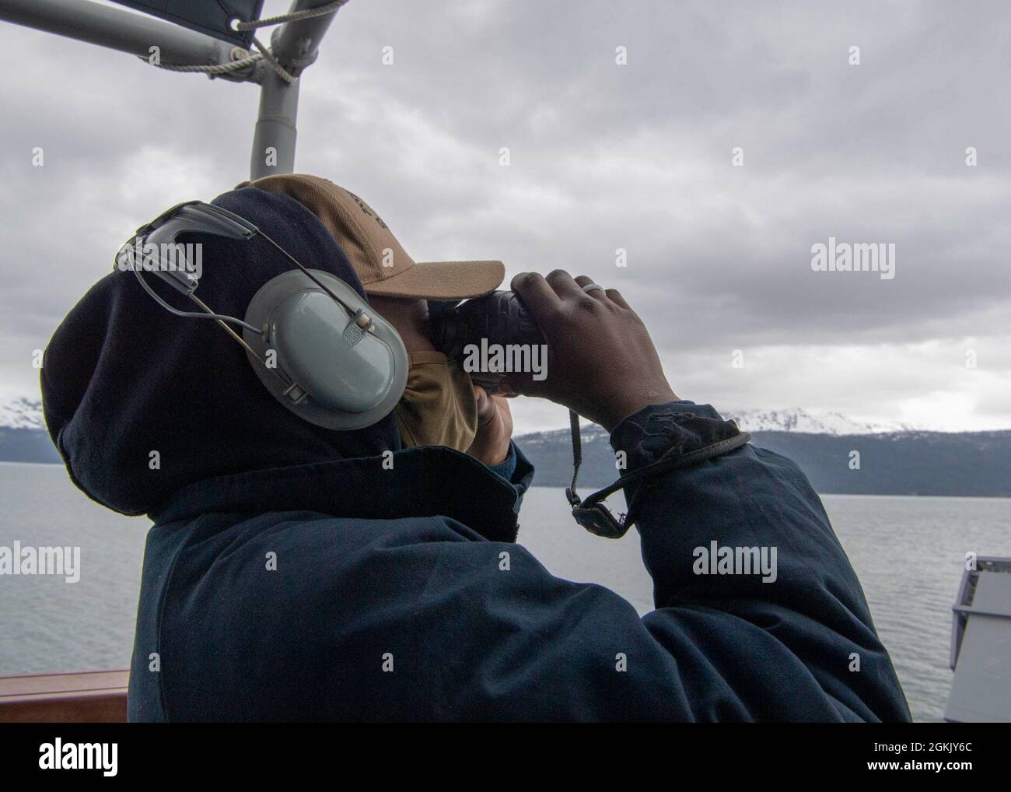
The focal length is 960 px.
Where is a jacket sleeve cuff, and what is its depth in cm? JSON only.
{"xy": [668, 433], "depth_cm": 66.1}
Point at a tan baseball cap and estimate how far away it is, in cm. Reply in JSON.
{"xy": [383, 246], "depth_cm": 73.9}
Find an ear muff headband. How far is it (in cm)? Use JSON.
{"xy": [287, 324], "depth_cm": 62.7}
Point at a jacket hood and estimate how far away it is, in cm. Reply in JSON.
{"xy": [187, 373], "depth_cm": 61.7}
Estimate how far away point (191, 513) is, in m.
0.639
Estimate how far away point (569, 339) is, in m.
0.711
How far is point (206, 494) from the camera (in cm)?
63.0
